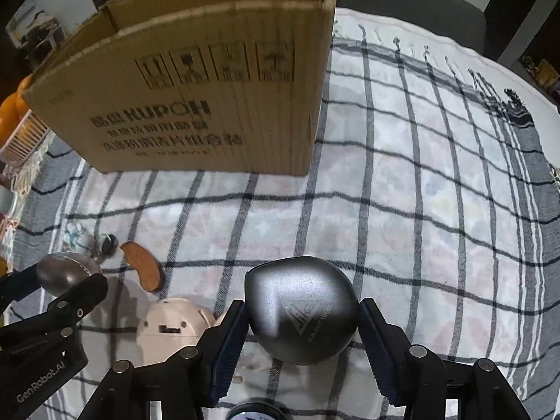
A person stands in front of the camera, facing it. Which of their hands, left or right, is farther from the cream robot-shaped toy?
left
To slide the cream robot-shaped toy to the horizontal centre of the photo, which way should it move, left or right?
right
